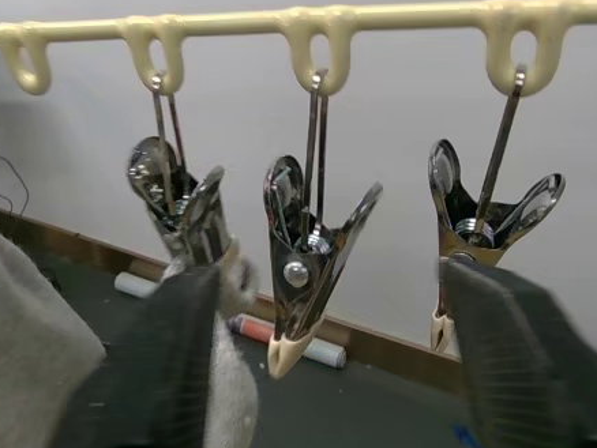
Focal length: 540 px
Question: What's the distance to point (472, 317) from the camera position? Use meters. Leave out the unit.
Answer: 0.090

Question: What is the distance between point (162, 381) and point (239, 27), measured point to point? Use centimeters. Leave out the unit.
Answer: 12.0

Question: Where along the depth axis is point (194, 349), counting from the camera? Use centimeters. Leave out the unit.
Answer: 7.7

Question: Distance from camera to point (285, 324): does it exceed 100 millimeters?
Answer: yep

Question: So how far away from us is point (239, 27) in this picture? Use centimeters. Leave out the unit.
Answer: 15.8

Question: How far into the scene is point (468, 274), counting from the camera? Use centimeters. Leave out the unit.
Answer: 9.4

